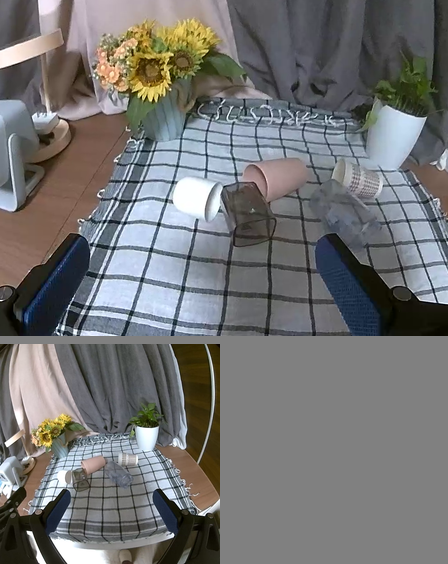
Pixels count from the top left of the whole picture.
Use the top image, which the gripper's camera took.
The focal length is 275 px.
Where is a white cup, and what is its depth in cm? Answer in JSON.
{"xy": [197, 197], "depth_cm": 41.6}
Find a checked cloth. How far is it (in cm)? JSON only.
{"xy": [188, 284], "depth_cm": 35.2}
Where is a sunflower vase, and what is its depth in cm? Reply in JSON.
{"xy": [163, 118], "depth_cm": 60.9}
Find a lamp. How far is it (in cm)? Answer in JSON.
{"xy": [45, 123], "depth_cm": 62.7}
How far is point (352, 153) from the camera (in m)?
0.609
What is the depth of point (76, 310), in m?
0.303
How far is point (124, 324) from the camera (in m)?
0.297
